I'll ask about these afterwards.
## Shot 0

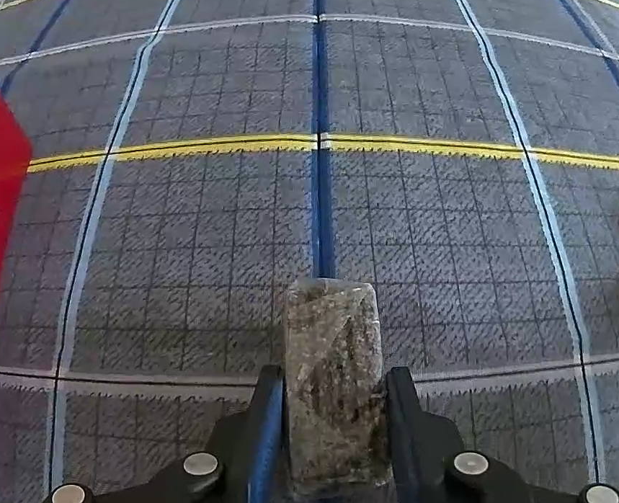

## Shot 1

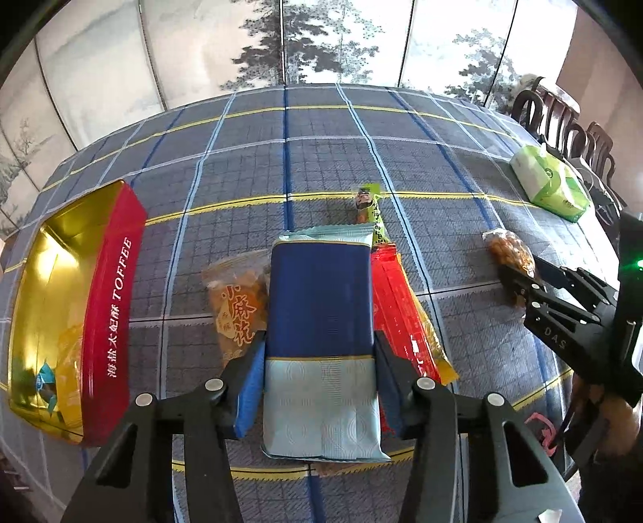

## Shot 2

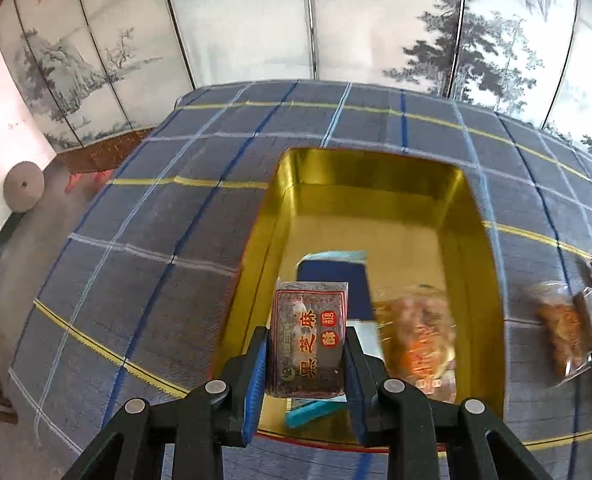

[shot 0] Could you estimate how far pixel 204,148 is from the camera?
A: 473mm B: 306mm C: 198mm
C: 198mm
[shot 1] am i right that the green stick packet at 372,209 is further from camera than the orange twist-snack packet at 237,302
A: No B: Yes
B: Yes
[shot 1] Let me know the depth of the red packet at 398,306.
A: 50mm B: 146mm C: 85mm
B: 146mm
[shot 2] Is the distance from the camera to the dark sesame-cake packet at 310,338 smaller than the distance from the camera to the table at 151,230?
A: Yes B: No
A: Yes
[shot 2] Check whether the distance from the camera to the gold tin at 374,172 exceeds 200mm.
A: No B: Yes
B: Yes
